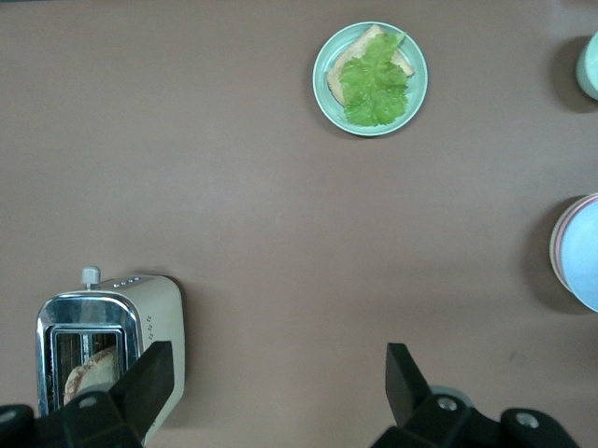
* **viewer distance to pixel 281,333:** 67cm
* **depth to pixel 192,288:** 67cm
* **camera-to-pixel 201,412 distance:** 68cm
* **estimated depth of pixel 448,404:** 10cm
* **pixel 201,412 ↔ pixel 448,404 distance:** 69cm
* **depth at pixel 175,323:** 62cm
